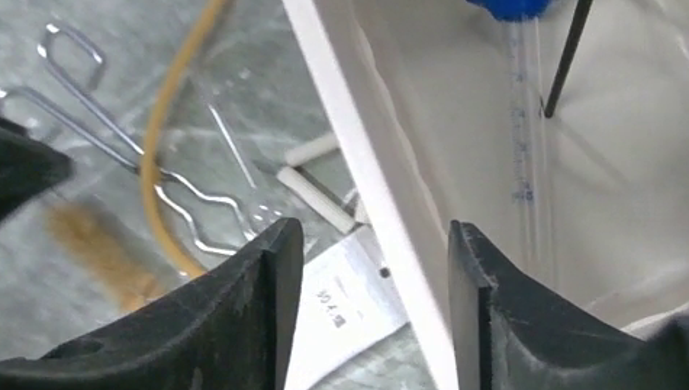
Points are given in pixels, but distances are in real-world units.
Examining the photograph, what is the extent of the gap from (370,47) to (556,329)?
1.036 feet

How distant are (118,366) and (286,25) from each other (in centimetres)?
34.6

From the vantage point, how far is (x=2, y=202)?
12.10 inches

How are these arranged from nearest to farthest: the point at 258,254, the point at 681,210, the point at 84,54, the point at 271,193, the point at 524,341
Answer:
1. the point at 524,341
2. the point at 258,254
3. the point at 681,210
4. the point at 271,193
5. the point at 84,54

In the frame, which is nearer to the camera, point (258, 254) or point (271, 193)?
point (258, 254)

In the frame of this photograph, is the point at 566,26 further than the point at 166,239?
No

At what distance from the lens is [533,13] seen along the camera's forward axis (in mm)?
341

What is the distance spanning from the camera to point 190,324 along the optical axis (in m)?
0.09

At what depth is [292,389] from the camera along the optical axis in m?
0.38

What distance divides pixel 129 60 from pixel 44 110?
0.215ft

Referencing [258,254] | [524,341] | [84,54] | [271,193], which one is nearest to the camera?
[524,341]

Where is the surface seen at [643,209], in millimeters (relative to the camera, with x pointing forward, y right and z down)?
(344, 169, 8)

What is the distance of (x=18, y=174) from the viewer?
0.31 meters

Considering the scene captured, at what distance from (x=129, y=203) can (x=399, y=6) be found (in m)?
0.21

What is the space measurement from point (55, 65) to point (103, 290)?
5.86 inches

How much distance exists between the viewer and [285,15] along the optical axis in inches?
15.43

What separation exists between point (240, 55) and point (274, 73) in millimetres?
26

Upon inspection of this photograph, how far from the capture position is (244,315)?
11.3 centimetres

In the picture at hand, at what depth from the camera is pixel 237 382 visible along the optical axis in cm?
10.9

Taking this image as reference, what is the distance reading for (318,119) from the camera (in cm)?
38.5

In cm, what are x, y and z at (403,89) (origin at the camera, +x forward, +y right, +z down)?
(37.3, 3.6, -6.4)

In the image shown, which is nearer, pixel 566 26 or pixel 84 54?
pixel 566 26

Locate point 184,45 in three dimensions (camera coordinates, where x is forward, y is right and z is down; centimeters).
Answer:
(40.2, -10.0, -9.5)
